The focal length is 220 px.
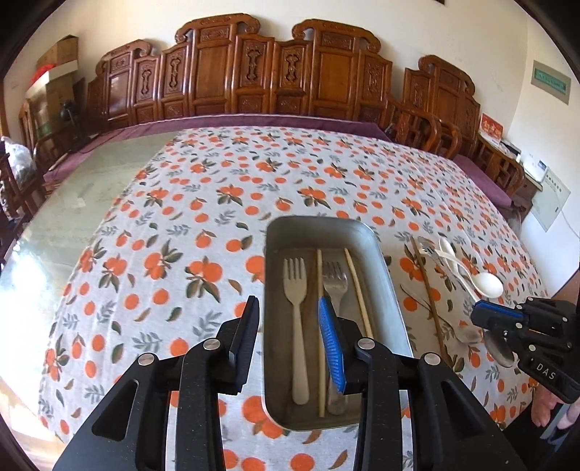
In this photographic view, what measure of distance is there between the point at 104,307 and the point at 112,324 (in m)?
0.03

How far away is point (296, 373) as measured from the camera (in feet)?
0.58

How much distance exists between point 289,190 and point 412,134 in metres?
0.86

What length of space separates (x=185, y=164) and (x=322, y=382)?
0.47m

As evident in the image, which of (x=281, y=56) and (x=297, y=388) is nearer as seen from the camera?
(x=297, y=388)

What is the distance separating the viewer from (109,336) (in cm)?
17.5

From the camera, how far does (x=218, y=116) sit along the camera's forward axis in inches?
40.91

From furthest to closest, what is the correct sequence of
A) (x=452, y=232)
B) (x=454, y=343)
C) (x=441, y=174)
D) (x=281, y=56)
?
(x=281, y=56)
(x=441, y=174)
(x=452, y=232)
(x=454, y=343)

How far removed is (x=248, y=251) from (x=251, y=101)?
1.15 metres

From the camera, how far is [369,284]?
0.25 m

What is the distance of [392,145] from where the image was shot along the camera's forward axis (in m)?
0.63

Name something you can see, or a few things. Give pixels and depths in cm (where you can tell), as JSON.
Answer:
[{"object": "chopstick", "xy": [320, 326]}, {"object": "tray", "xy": [384, 275], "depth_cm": 20.8}]

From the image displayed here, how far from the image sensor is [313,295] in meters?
0.24

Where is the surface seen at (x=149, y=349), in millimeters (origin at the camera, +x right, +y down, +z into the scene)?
(-144, 106, 179)

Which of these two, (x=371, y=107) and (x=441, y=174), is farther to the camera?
(x=371, y=107)

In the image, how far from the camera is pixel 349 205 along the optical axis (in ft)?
1.19

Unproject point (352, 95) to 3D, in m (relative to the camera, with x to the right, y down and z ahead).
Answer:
(0.362, -0.871, 1.037)

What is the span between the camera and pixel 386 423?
42 millimetres
